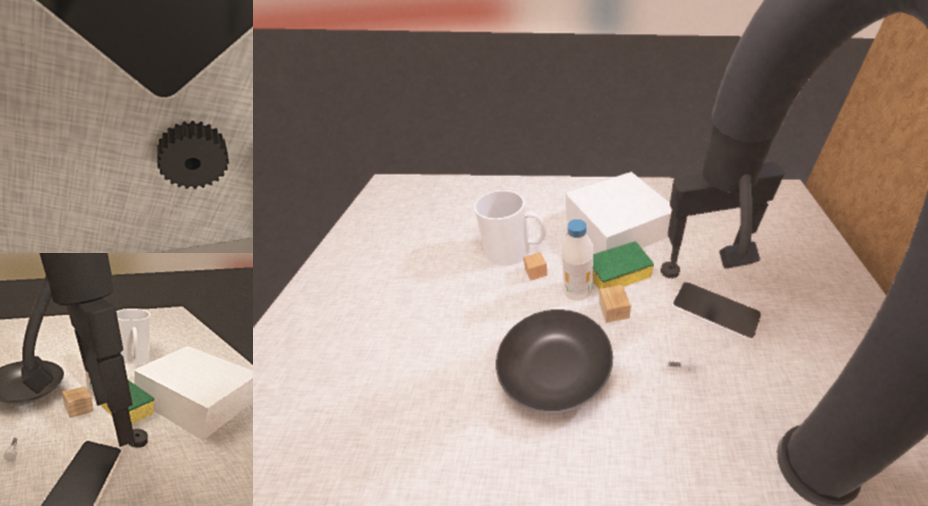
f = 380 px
> Looking at this photo, would you say the point at (33,234) is nearer to the camera than the gear at pixel (192,146)?
(1) Yes
(2) No
(2) No
> Estimate the distance from the camera to the point at (168,141).
(1) 10.0 cm
(2) 18.8 cm
(2) 18.8 cm
> Which object, the point at (33,63) or the point at (167,241), has more distance to the camera?
(1) the point at (33,63)
(2) the point at (167,241)
(2) the point at (167,241)
> Estimate the camera's range to the point at (83,188).
(1) 45.1 cm
(2) 5.8 cm
(3) 22.8 cm
(4) 11.6 cm
(3) 22.8 cm
> Under 9 cm from the camera, the point at (193,46)?
(1) Yes
(2) No
(2) No
> What's the spatial distance between the point at (33,234) and the point at (83,188)?
(1) 6.0 cm
(2) 2.0 cm
(3) 4.1 cm
(4) 2.8 cm
(1) 6.0 cm
> What is the true 3D distance from the gear at pixel (192,146) to the point at (168,141)?
1.2 cm.
